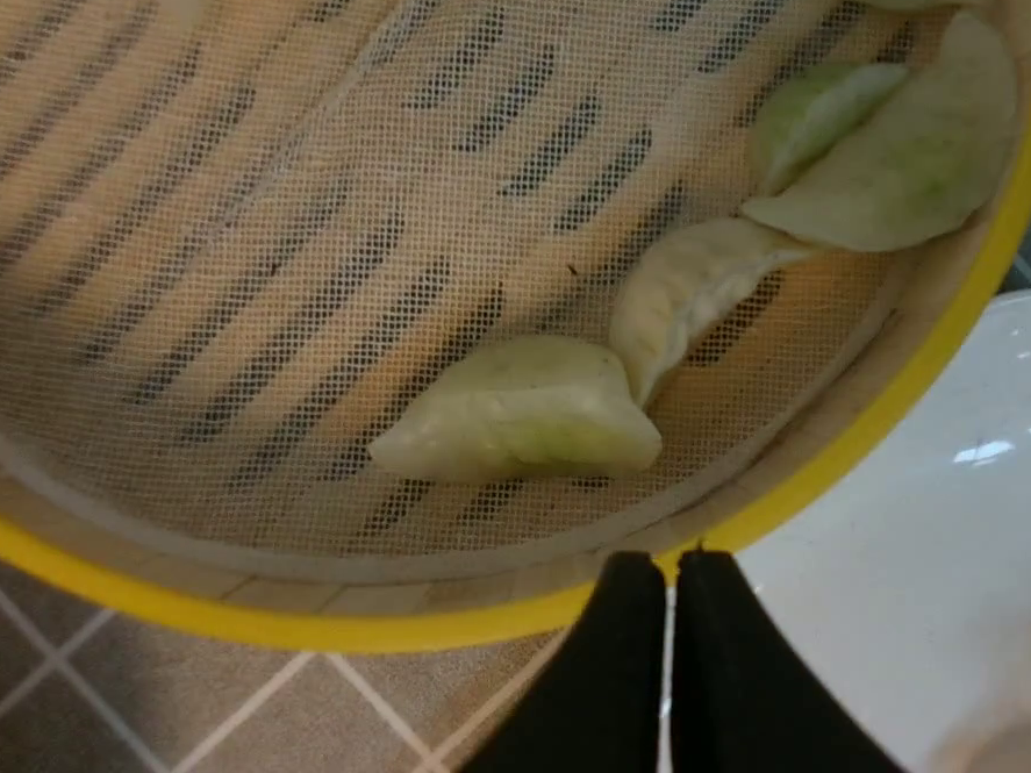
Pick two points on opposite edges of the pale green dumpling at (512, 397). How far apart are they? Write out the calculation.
True size ≈ 2.9 cm
Edges: (510, 339), (516, 476)
Apparent size = √((516 − 510)² + (476 − 339)²) = 137 px
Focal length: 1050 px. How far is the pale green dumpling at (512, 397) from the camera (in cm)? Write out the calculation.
Depth = focal length × true size ÷ apparent size = 1050 × 2.9 ÷ 137 = 22.2 cm
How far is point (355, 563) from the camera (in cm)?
21.9
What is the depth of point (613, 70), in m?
0.224
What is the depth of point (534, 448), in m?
0.221
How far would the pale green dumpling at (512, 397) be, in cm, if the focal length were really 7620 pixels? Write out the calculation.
Depth = focal length × true size ÷ apparent size = 7620 × 2.9 ÷ 137 = 161.3 cm
